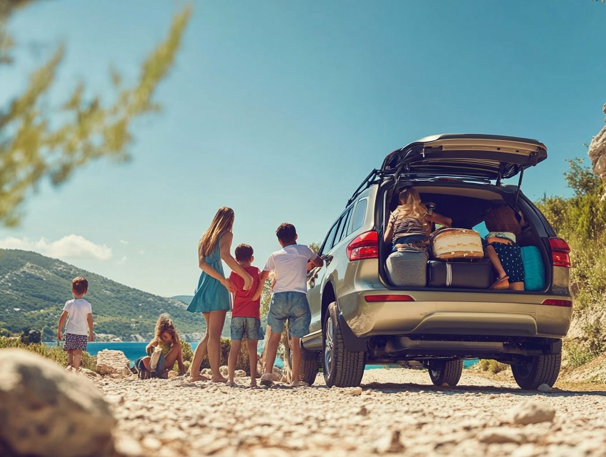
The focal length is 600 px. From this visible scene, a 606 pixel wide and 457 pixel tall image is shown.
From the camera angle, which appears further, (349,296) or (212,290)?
(212,290)

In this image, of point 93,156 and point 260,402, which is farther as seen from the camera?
point 260,402

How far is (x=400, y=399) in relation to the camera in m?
4.80

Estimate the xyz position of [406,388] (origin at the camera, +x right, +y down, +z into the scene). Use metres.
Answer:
(1.14, 1.76, 6.53)

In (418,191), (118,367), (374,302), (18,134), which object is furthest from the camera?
(118,367)

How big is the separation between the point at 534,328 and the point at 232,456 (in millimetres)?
4051

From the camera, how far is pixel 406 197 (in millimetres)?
6160

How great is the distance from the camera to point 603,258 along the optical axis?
44.8 feet

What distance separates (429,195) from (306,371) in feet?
10.1

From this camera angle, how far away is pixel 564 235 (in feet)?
55.9

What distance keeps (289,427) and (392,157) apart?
12.6 feet

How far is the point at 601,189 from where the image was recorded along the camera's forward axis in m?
19.6

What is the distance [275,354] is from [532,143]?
3760 mm

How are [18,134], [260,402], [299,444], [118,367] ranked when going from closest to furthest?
1. [18,134]
2. [299,444]
3. [260,402]
4. [118,367]

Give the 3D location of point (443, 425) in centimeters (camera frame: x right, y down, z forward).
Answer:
(78, 109, 328)

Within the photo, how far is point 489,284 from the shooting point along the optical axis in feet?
18.7

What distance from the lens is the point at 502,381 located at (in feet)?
39.4

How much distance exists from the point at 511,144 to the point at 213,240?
3457mm

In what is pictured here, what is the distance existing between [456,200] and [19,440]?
625 cm

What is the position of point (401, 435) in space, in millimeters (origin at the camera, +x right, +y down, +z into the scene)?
(502, 1052, 3006)

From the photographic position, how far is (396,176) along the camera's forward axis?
6207 millimetres

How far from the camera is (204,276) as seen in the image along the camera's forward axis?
7205 millimetres
